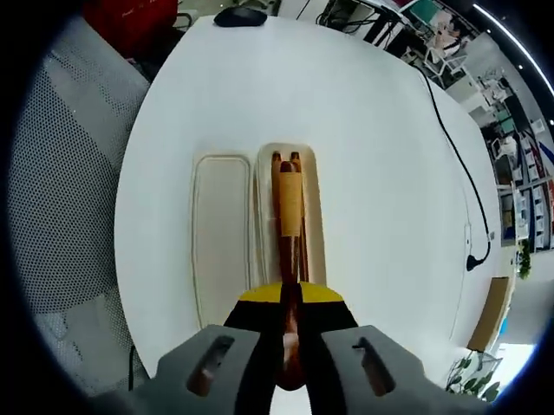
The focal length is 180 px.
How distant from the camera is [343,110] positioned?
0.673 feet

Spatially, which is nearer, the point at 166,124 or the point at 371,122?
the point at 166,124

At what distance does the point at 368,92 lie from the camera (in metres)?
0.224

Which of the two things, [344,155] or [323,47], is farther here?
[323,47]

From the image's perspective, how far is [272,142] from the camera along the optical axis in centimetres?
18.0

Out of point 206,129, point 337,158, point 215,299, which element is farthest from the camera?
point 337,158

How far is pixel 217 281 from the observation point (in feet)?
0.493

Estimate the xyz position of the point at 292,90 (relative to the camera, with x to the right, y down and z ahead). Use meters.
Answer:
(0.018, -0.147, 0.196)

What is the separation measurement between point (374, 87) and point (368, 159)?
160mm

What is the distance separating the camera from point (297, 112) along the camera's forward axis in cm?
19.1

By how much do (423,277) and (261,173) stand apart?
26.5cm

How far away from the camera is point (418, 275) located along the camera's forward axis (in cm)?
18.9

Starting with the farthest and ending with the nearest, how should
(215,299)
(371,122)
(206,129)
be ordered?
1. (371,122)
2. (206,129)
3. (215,299)

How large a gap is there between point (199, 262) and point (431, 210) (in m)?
0.316

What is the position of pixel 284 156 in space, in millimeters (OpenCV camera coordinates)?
(7, -48, 168)

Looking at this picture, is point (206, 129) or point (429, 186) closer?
point (206, 129)

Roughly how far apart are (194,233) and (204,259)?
25 millimetres

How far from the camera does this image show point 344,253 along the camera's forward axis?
175mm

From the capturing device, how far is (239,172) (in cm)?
16.9

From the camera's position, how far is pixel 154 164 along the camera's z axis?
15.5 cm

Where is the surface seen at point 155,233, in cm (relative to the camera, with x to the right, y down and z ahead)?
(-11.6, 2.5, 14.6)

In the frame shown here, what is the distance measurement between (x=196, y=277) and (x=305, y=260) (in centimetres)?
10.1

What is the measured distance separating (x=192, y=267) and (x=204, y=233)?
3.4 centimetres
